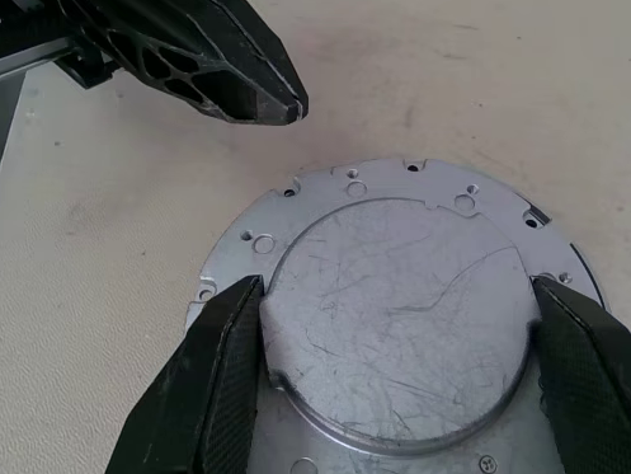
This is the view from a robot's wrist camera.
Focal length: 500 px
I want to know how far the spot at pixel 508,416 is from the camera. Use centimetres. Just the number.
8.9

Range to the lid at 400,327 in centimetres? Just the number.
9.6

Estimate depth: the spot at pixel 152,256. Use centimetres. Just the number.
17.0

farther from camera: the spot at pixel 356,280 than the spot at pixel 13,132? Return a boolean.
False

Depth of the spot at pixel 616,154 from the viewer in centimetres? Just the number.
17.2

What's the camera's distance to the spot at pixel 260,230 in centimetres? Just the number.
11.3

From where this photo was taken, how far away is the spot at pixel 352,464 in centimetres? Just the number.
8.7

Calculate the distance from the lid at 400,327 to the spot at pixel 13,132. Use centimetres. Just the number.
18.9

